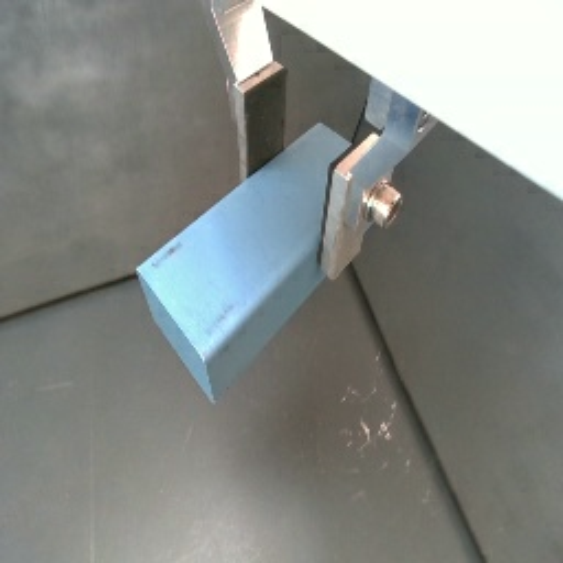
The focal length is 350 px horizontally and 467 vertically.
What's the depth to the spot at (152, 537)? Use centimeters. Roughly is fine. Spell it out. twenty-four centimetres
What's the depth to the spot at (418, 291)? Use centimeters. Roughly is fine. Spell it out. twenty-eight centimetres
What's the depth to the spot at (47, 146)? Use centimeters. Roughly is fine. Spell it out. thirty-one centimetres
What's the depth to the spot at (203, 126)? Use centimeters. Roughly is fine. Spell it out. thirty-three centimetres
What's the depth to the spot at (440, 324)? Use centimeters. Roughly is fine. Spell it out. twenty-seven centimetres
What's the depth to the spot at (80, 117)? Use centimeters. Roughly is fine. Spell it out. thirty-one centimetres
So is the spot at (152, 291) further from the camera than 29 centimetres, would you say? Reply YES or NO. NO
